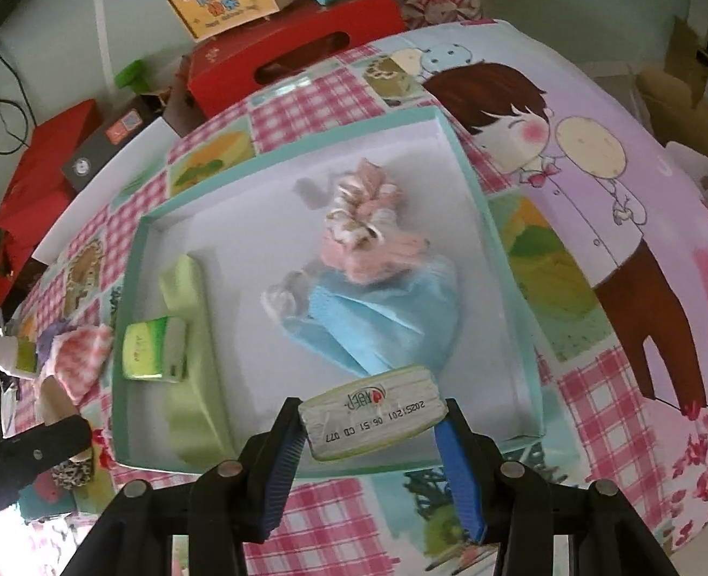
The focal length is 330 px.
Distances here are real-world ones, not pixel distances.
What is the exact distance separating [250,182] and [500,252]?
20.9cm

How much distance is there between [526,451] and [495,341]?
0.210ft

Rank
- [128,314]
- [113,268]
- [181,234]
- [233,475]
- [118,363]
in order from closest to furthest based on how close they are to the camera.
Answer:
[233,475] < [118,363] < [128,314] < [181,234] < [113,268]

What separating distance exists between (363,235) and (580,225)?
0.138 metres

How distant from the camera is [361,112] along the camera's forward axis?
0.920 ft

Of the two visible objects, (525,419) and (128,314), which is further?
(128,314)

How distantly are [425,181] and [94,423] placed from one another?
0.383m

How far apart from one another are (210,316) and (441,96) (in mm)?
271

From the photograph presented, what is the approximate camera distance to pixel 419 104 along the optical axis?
0.863 feet

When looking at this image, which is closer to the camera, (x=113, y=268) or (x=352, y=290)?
(x=352, y=290)

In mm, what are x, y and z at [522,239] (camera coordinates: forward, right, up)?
(186, 104, 32)

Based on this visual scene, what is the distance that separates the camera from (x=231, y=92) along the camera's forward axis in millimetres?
407

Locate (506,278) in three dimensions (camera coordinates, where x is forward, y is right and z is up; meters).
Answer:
(0.157, 0.078, 0.006)

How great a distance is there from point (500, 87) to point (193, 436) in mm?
373

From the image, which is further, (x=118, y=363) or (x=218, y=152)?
(x=218, y=152)

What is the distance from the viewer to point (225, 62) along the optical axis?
1.236ft

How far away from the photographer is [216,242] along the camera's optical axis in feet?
0.862

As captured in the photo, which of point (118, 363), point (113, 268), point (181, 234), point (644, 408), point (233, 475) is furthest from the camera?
point (113, 268)

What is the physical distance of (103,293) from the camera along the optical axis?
0.308 meters

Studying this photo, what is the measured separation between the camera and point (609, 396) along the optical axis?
135 millimetres

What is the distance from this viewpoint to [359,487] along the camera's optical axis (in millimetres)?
162

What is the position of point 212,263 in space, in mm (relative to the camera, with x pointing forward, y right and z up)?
(255, -116, 22)

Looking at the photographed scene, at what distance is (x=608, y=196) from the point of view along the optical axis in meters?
0.171
